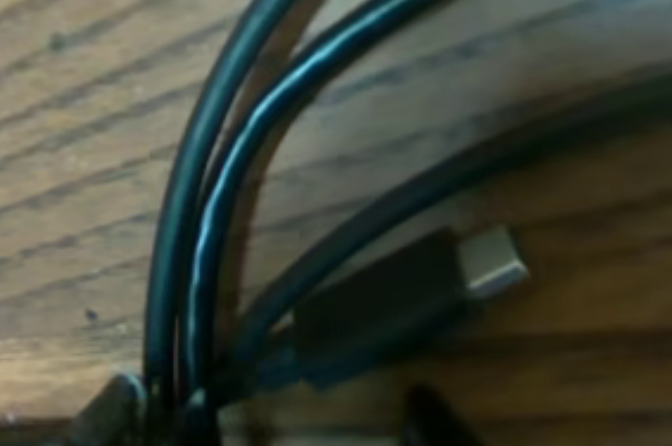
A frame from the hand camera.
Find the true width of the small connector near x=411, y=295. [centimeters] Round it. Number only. 1
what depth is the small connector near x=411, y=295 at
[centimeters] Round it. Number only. 9
